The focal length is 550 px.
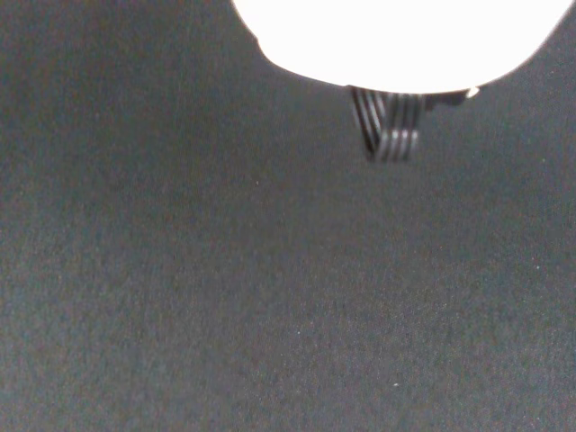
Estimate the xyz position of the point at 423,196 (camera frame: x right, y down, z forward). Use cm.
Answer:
(5.4, -0.8, 22.4)

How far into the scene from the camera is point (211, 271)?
227 mm

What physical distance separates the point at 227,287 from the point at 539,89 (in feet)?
0.489

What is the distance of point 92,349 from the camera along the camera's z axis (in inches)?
8.99

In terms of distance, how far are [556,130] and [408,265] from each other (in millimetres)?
80

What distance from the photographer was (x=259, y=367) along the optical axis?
8.97 inches

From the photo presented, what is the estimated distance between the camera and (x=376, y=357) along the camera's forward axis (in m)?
0.227

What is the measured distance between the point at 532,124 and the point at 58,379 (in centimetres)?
21.9

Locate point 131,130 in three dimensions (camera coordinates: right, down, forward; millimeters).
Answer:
(-65, -35, 225)

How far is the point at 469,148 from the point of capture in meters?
0.223

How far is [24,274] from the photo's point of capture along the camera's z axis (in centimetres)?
22.8

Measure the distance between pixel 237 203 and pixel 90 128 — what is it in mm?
67

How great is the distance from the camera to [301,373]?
0.228 metres

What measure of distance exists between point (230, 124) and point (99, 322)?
0.321 feet

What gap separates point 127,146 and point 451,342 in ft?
0.508

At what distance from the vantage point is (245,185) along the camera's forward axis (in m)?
0.225

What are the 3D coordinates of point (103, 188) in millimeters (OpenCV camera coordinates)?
(-77, -12, 226)

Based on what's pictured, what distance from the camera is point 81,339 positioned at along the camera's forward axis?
8.99 inches
